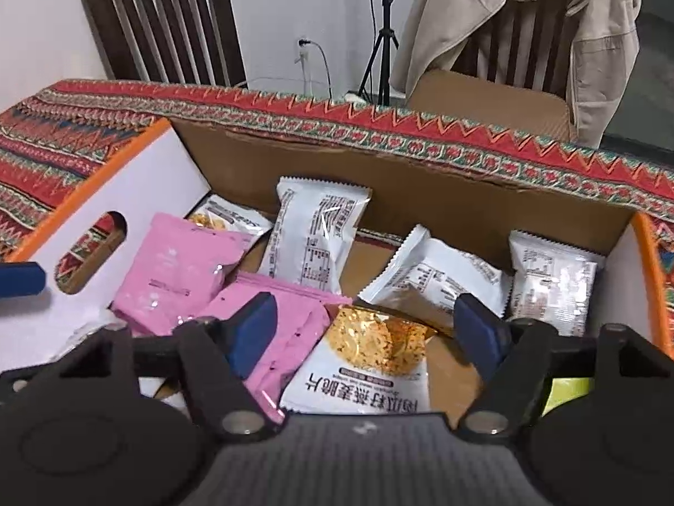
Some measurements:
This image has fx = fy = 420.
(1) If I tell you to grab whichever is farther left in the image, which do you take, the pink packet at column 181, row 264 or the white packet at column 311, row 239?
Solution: the pink packet
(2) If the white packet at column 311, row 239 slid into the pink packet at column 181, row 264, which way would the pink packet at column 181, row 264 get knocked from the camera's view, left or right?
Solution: left
